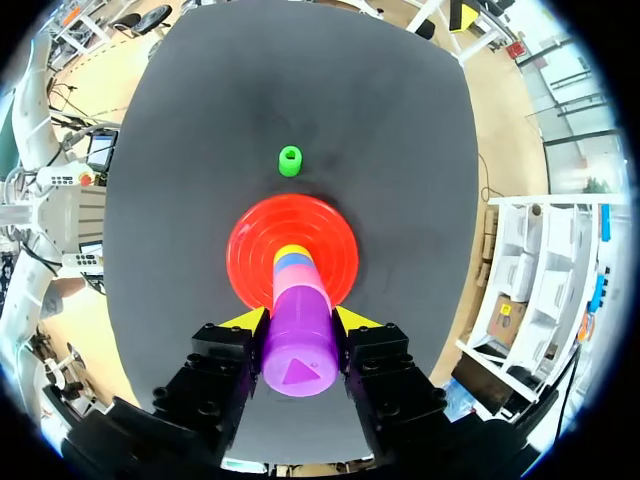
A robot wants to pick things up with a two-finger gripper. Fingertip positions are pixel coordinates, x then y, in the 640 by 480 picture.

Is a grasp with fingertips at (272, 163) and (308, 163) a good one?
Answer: Yes

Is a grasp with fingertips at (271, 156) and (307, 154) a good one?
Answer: Yes

